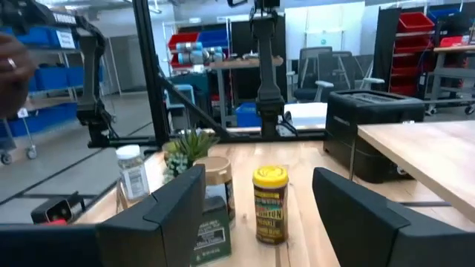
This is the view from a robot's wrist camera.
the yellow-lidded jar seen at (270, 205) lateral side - Right.
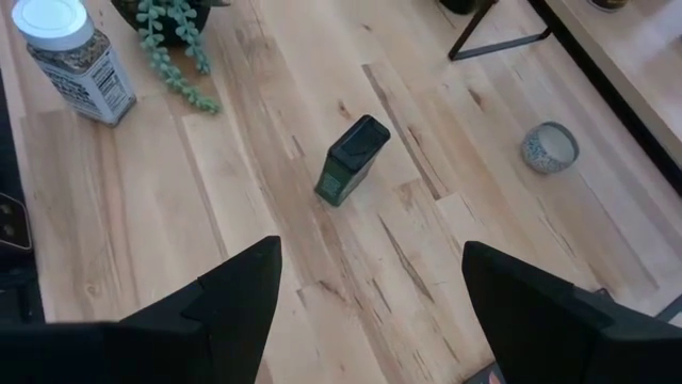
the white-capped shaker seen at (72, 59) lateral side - Left.
